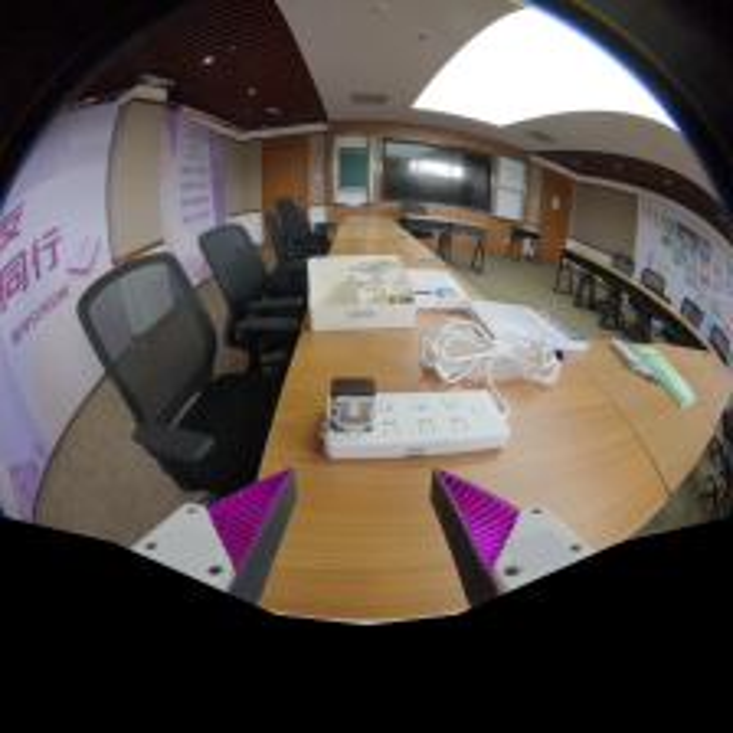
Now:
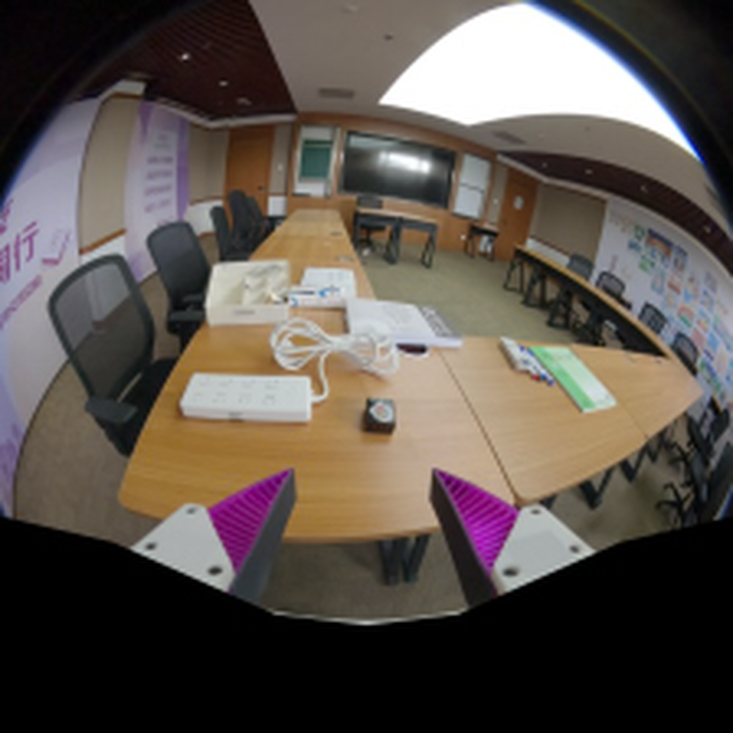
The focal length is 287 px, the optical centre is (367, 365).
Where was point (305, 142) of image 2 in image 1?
[341, 150]
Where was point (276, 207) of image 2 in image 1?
[318, 217]
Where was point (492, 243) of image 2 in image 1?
[535, 246]
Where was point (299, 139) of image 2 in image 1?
[334, 148]
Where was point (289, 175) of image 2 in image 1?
[328, 184]
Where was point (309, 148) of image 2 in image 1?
[346, 157]
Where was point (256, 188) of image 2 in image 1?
[296, 198]
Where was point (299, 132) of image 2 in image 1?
[333, 141]
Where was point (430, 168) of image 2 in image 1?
[468, 172]
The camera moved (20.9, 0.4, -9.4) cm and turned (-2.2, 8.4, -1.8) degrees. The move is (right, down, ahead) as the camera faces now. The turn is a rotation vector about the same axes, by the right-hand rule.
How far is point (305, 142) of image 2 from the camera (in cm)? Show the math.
Match in image 1: (341, 150)
Lens distortion: too large to triangulate
Depth by eye: about 407.7 cm
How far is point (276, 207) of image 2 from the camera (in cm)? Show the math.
Match in image 1: (318, 217)
Lens distortion: too large to triangulate
Depth by eye: about 485.9 cm
